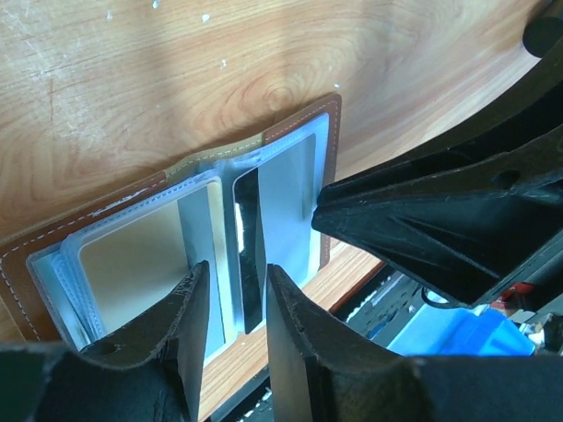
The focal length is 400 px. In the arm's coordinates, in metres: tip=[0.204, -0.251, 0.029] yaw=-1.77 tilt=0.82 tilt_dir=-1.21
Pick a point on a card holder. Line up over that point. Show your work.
Card holder: at (218, 211)
Going straight down, the gripper lands at: (215, 257)
Error right in the picture ≈ 0.001 m
Error up in the picture ≈ 0.020 m
Picture right, in the arm's axes = (cos(yaw), sin(yaw)) = (cos(-1.77), sin(-1.77)) = (-0.198, -0.980)
Picture up, in the arm's axes = (-sin(yaw), cos(yaw)) = (0.980, -0.198)
Move = error right · picture right + error up · picture up = 0.001 · (-0.198, -0.980) + 0.020 · (0.980, -0.198) = (0.019, -0.005) m
New position = tip + move = (0.204, -0.251) + (0.019, -0.005) = (0.223, -0.256) m
Length of the move = √(0.019² + (-0.005)²) = 0.01965 m
Lined up before moving (within 0.02 m)? 0.01965 < 0.02, so yes
